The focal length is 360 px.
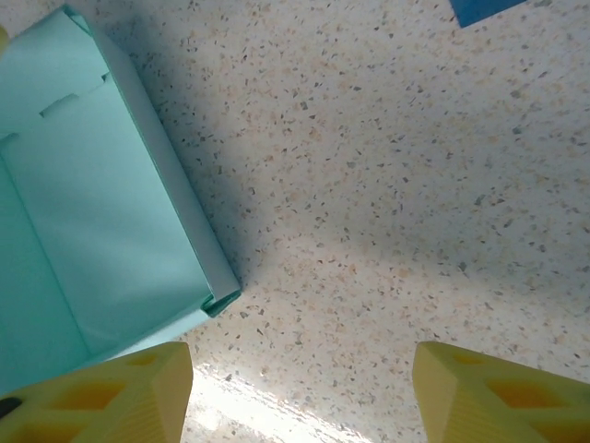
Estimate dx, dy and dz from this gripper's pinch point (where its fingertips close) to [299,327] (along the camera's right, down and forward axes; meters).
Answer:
(0.000, 0.017, 0.089)

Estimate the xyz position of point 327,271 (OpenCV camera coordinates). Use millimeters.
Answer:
(16, 23, 181)

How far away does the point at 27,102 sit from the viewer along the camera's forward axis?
0.20m

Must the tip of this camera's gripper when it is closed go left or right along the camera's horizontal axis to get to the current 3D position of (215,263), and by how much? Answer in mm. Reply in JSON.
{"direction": "left", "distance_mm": 41}

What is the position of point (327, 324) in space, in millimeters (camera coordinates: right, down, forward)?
(16, 49, 179)

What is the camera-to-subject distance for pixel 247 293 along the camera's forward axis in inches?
7.45

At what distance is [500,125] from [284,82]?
4.28 inches

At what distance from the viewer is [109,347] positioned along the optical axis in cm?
20.1

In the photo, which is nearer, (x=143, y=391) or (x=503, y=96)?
(x=143, y=391)

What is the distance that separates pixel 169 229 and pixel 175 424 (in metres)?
0.13

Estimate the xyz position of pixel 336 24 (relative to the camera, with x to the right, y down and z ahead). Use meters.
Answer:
(0.021, -0.105, 0.187)

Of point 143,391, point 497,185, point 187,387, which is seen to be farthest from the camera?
point 497,185

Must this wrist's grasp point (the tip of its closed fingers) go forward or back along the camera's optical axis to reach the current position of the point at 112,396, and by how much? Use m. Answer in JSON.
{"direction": "back", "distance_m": 0.022}

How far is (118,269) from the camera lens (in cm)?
20.2

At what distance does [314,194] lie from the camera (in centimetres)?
18.5

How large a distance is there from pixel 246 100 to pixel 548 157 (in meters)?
0.15

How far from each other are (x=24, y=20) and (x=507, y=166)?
0.986ft

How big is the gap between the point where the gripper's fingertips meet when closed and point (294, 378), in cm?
9.8

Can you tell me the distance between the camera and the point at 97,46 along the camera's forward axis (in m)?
0.18

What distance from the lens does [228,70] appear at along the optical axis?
19.9 centimetres

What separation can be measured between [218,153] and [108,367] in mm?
140

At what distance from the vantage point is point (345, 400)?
17.5 centimetres

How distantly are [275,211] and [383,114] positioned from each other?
7.3cm

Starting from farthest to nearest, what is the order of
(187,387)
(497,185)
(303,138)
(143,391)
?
(303,138) > (497,185) > (187,387) > (143,391)

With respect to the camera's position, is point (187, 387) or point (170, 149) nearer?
point (187, 387)

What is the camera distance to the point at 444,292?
0.17 m

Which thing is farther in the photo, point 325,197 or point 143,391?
point 325,197
